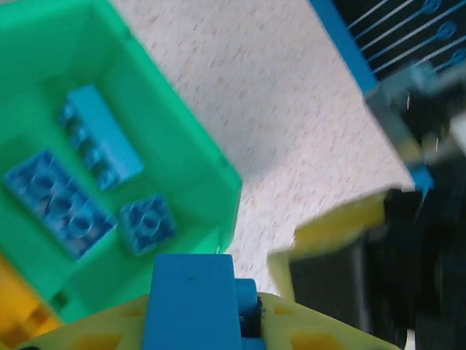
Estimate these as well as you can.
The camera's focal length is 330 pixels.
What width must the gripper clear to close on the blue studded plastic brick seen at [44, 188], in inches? Approx. 1.2 in.
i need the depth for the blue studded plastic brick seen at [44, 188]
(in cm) Approx. 19.5 cm.
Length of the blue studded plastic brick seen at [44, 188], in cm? Approx. 6.3 cm.
